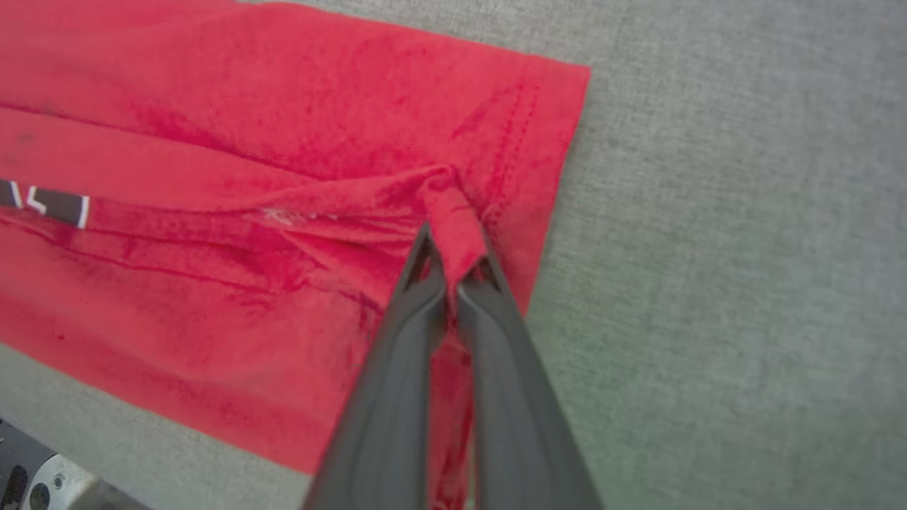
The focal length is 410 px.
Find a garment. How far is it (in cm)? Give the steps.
Position in the image: (196, 150)
Opposite edges: (160, 413), (252, 5)
Size in the image = sqrt((252 - 160)^2 + (413 - 5)^2) = 418 px
Actual size ≈ 13.1 cm
Distance = focal length * actual size / size in the image = 410 * 13.1 / 418 = 12.8 cm
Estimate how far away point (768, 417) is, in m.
0.100
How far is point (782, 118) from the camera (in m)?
0.110
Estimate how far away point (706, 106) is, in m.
0.113
